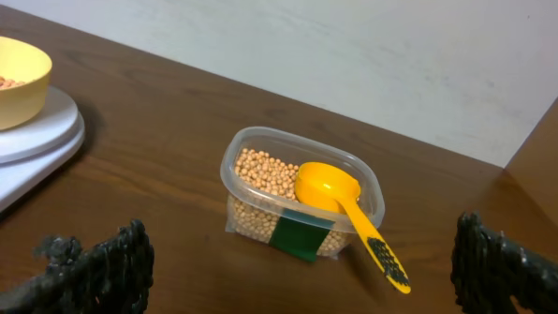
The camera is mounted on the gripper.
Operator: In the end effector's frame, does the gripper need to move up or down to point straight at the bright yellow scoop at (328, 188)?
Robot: The gripper should go down.
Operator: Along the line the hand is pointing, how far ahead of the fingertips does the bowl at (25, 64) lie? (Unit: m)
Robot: Roughly 0.231 meters.
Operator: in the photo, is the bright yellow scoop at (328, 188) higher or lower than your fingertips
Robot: The bright yellow scoop at (328, 188) is higher in the photo.
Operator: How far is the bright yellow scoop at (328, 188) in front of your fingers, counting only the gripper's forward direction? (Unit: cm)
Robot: Looks like 17.2 centimeters.
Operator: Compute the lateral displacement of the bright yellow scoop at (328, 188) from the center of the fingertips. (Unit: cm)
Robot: Close to 2.8 centimeters right.
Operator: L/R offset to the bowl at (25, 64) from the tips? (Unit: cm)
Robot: 27.1 centimeters left.
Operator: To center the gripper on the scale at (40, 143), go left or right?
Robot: Left, judging by the image.
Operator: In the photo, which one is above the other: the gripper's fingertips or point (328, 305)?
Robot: In the photo, the gripper's fingertips are above point (328, 305).
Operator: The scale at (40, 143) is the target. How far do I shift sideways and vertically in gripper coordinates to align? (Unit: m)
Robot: It's 0.225 meters left and 0.038 meters down in the gripper's frame.
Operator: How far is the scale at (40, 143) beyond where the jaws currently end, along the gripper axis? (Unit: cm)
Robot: About 16.6 centimeters along the axis.
